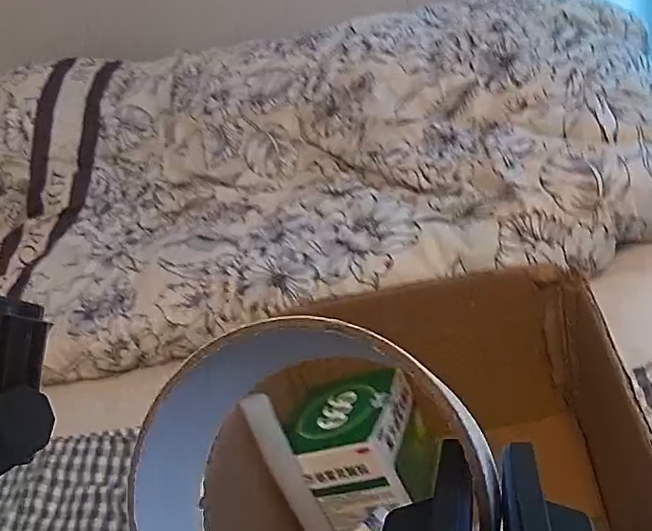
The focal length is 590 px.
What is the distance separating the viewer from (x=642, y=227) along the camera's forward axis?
54.0cm

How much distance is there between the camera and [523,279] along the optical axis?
0.37 meters

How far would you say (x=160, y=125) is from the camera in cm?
103.5

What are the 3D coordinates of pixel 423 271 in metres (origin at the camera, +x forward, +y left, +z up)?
(0.575, -0.096, -0.006)

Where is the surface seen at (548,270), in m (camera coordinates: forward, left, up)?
(0.363, -0.144, -0.002)

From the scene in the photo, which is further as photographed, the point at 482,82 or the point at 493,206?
the point at 482,82

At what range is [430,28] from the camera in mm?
829

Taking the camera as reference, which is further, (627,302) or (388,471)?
(627,302)

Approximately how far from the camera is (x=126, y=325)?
670mm

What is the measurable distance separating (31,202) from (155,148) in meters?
0.25

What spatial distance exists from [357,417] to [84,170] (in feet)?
2.69

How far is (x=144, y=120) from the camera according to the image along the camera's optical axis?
1044 millimetres

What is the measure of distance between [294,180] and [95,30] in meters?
0.86

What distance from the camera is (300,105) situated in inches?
34.12

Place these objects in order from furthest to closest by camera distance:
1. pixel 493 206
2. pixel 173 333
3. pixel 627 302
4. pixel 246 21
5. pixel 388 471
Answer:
1. pixel 246 21
2. pixel 173 333
3. pixel 493 206
4. pixel 627 302
5. pixel 388 471

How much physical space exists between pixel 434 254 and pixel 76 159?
734 mm

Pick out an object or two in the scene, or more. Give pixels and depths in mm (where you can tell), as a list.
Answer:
- white tube [294,477]: 352 mm
- green-and-white carton [351,439]: 349 mm
- open cardboard box [569,363]
- floral duvet [294,182]: 829 mm

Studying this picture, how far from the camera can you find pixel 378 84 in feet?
2.56
